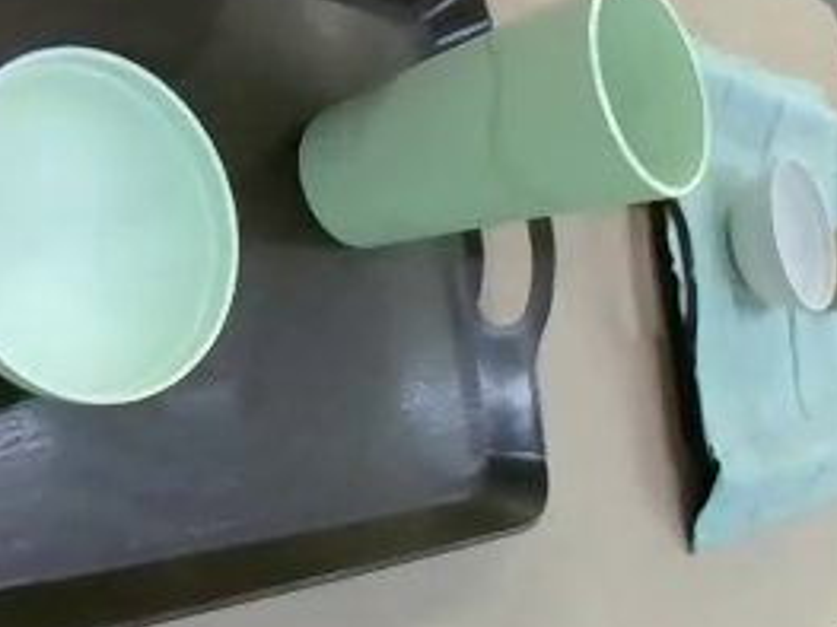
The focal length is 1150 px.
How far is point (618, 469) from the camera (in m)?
0.78
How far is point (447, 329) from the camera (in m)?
0.65
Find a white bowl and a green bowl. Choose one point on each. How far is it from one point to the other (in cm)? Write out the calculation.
White bowl: at (778, 224), depth ≈ 85.6 cm
Green bowl: at (77, 221), depth ≈ 38.9 cm
Offset in the image plane ≈ 37.2 cm
Depth offset = 85.6 - 38.9 = 46.7 cm
Distance = √(offset in the image plane² + depth offset²) = √(37.2² + 46.7²) = 59.7 cm
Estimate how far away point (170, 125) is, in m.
0.41
